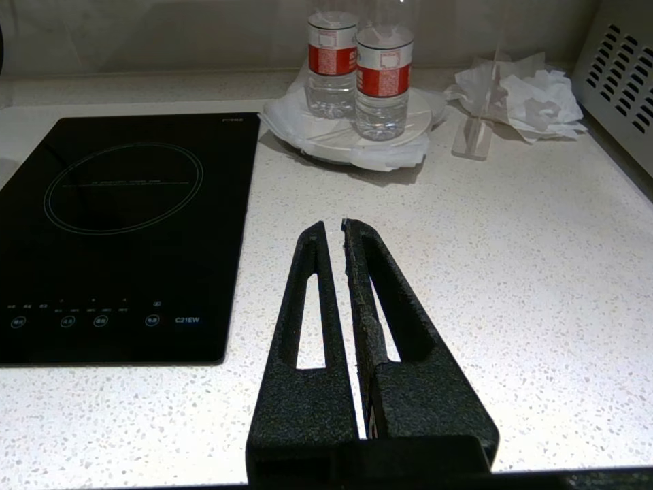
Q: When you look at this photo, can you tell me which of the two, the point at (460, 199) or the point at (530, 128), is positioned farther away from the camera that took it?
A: the point at (530, 128)
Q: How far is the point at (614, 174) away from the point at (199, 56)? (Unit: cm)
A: 60.0 cm
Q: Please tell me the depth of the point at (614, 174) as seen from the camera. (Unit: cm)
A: 55.7 cm
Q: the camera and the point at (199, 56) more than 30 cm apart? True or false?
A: true
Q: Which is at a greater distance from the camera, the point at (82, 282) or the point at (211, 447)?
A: the point at (82, 282)
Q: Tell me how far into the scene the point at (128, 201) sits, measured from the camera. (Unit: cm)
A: 50.3 cm
